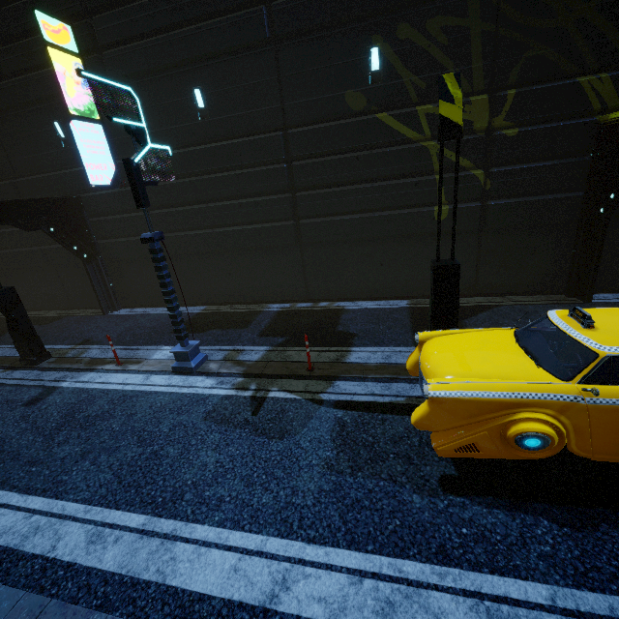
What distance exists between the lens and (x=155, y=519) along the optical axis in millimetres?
4457

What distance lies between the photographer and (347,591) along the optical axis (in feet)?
11.2

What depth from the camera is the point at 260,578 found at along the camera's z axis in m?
3.62

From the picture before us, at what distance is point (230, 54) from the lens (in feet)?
31.5

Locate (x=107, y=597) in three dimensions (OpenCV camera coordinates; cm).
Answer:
(-237, 338, 363)

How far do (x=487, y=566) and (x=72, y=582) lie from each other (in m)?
4.97

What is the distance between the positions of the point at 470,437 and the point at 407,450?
1363mm

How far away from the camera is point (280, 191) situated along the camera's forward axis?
10867 mm

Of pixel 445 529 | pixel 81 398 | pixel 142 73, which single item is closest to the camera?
pixel 445 529

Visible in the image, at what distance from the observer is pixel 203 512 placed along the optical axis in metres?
4.48

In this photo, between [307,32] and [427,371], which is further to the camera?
[307,32]

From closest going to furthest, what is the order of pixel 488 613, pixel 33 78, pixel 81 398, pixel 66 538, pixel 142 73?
pixel 488 613 < pixel 66 538 < pixel 81 398 < pixel 142 73 < pixel 33 78

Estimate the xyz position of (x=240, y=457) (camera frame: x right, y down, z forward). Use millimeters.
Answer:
(-1190, 2554, 5324)

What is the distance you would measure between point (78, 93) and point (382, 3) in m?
9.68

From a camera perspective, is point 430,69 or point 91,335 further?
point 91,335

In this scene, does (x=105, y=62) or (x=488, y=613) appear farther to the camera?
(x=105, y=62)

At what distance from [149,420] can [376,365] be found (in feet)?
17.0

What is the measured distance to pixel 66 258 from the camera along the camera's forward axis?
13.9 m

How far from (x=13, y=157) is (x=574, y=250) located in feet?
68.7

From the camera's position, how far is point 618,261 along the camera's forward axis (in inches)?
370

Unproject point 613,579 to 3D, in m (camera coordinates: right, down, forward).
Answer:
(3.17, 2.82, 3.23)

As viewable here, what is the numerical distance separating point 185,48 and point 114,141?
430cm

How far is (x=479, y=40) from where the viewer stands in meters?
8.20
